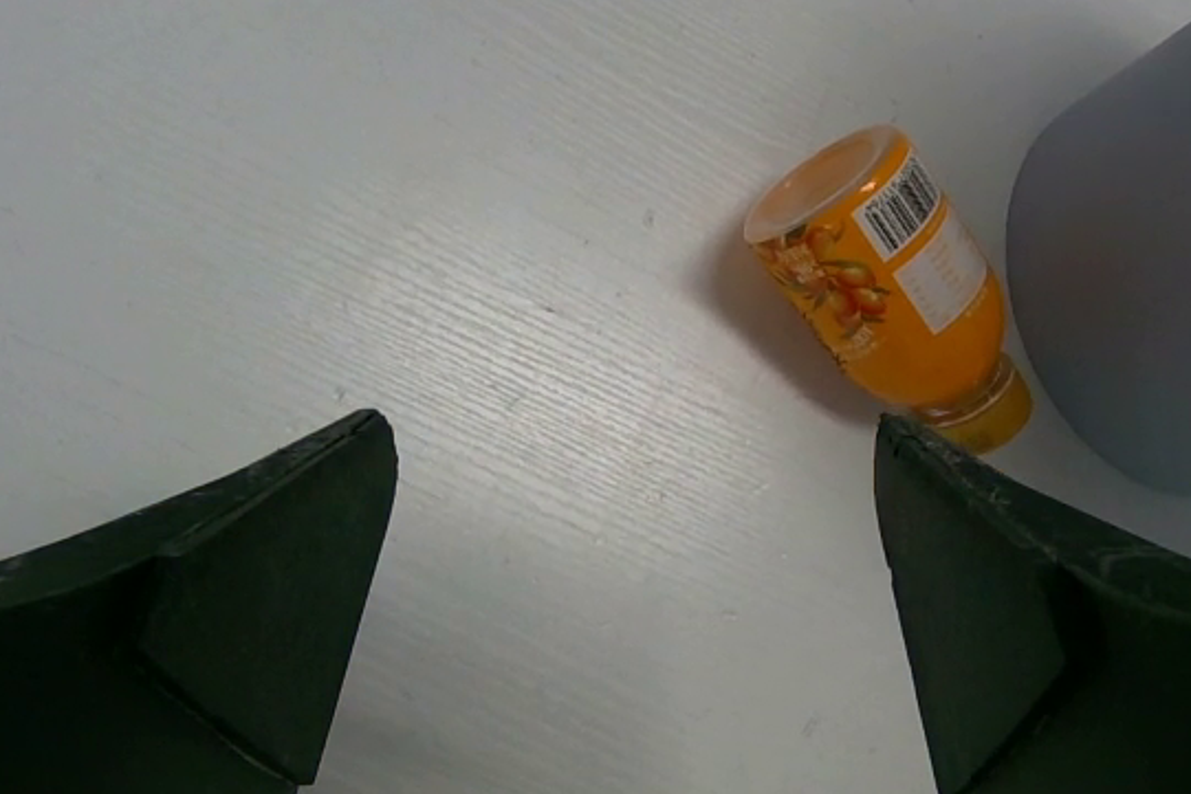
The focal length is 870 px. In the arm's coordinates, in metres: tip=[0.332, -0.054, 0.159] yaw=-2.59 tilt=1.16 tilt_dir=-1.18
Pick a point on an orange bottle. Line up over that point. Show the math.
Orange bottle: at (866, 245)
Spot straight below the gripper: (492, 487)
Gap right in the image ≈ 0.096 m
Gap up in the image ≈ 0.070 m
Image right, in the arm's axes = (cos(yaw), sin(yaw)) = (cos(-2.59), sin(-2.59)) = (-0.852, -0.524)
Image up, in the arm's axes = (-sin(yaw), cos(yaw)) = (0.524, -0.852)
Move = gap right · image right + gap up · image up = 0.096 · (-0.852, -0.524) + 0.070 · (0.524, -0.852) = (-0.045, -0.110) m
Goal = tip + move = (0.332, -0.054) + (-0.045, -0.110) = (0.287, -0.164) m
Length of the move = √((-0.045)² + (-0.110)²) = 0.119 m
Lined up before the move (within 0.02 m)? 0.119 ≥ 0.02, so no
